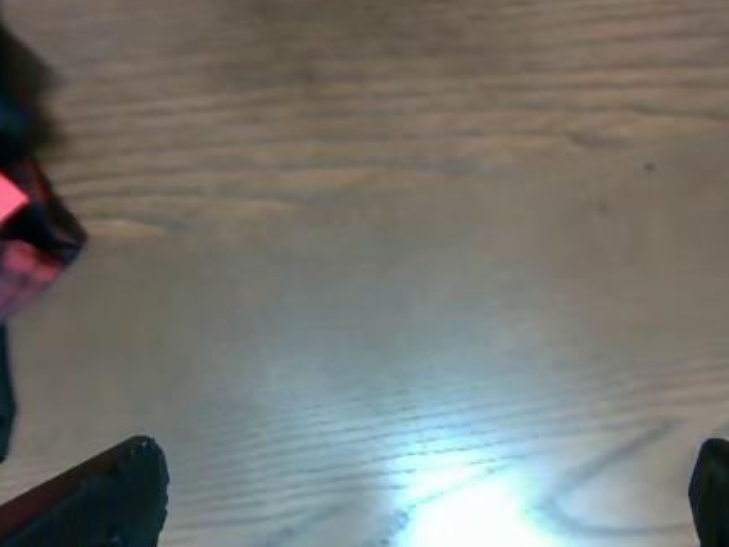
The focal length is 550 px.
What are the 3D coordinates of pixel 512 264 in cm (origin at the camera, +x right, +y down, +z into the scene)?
(9.0, -0.6, 32.7)

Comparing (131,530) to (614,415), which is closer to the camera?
(131,530)

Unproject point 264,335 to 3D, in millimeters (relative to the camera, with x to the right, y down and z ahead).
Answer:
(-57, 36, 328)

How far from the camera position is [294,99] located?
1.041 feet

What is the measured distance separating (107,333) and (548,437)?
0.268 m

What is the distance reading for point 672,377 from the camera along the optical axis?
335mm

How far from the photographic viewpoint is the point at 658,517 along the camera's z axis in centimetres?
34.2

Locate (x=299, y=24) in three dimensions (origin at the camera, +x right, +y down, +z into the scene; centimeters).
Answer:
(-3.6, -14.0, 31.4)

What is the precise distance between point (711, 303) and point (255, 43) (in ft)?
1.044

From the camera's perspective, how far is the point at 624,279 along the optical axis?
1.079 ft

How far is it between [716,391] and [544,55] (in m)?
0.241

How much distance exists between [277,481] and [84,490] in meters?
0.275

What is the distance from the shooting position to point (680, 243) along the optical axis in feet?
1.075

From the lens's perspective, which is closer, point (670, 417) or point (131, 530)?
point (131, 530)

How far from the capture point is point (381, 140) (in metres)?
0.320

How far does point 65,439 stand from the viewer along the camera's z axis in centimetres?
33.1

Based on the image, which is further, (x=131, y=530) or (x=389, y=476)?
(x=389, y=476)

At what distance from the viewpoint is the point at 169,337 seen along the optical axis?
0.327m

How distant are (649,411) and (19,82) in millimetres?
415

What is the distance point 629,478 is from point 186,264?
305 mm

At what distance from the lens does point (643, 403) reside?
336 mm
